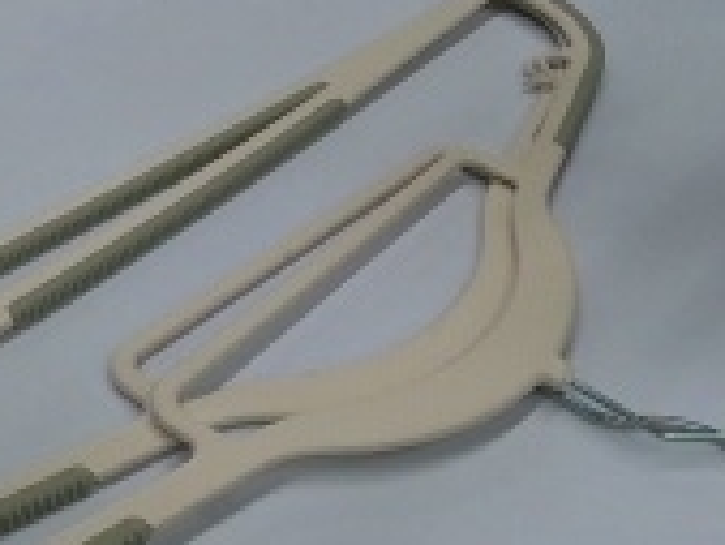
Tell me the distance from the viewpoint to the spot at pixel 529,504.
That's 21.4 cm.
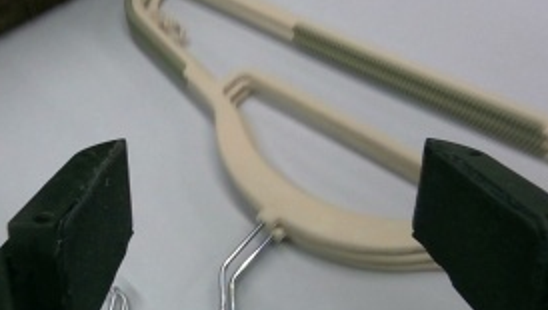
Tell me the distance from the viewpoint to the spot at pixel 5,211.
That's 21.0 cm.
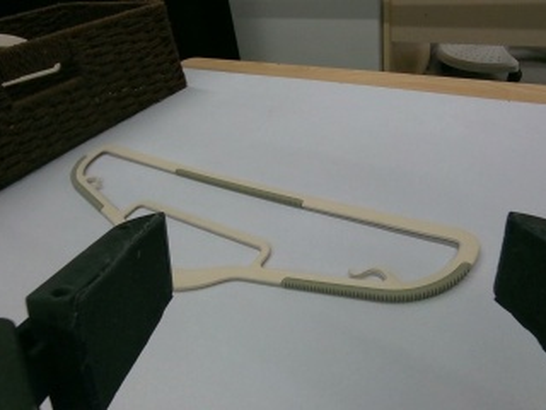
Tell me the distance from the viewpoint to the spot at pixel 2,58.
That's 38.8 cm.
